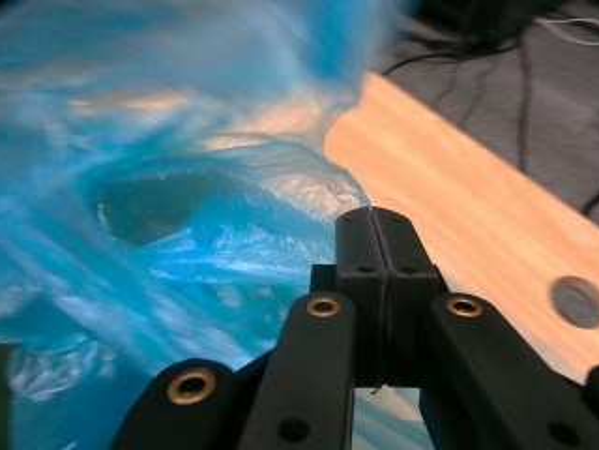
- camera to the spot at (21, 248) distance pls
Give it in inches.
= 6.4
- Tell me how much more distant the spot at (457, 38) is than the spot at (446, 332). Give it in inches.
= 57.7
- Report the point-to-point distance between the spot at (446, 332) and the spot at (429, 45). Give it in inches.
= 68.1
